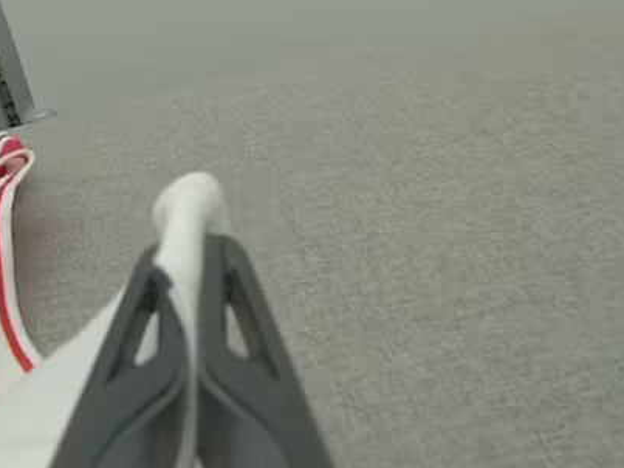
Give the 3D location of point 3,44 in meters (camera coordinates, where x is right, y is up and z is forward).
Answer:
(-0.271, 0.168, 0.631)

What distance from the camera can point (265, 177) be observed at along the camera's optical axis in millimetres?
312

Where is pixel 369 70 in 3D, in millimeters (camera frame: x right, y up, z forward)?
(29, 85, 400)

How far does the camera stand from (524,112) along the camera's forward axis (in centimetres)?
34.5

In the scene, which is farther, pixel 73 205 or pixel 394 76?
pixel 394 76

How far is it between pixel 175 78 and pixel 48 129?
1.055 ft

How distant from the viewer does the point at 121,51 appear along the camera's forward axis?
2.175 feet

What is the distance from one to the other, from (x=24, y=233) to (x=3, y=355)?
0.08 m

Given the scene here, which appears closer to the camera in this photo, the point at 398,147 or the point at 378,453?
the point at 378,453

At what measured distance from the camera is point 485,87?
370 mm

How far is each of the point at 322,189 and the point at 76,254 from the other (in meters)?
0.10

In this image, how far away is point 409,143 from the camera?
32.6 centimetres

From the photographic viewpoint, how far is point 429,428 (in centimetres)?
21.0

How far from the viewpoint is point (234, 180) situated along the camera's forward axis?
310mm

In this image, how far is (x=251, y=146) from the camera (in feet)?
1.10

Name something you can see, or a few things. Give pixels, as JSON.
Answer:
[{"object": "white sleeve", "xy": [189, 203]}]

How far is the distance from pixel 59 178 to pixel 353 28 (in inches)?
17.37
